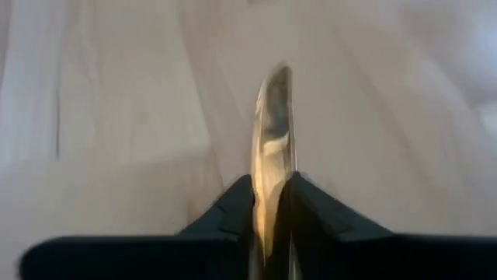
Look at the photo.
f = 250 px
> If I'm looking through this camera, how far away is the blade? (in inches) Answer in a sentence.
Along the camera's viewing axis, the blade is 4.3 inches out.
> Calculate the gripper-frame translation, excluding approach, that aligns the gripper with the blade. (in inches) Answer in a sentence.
In the plane at right angles to the fingers, the tool must move to align with the blade by 0.0 inches right and 0.5 inches up.
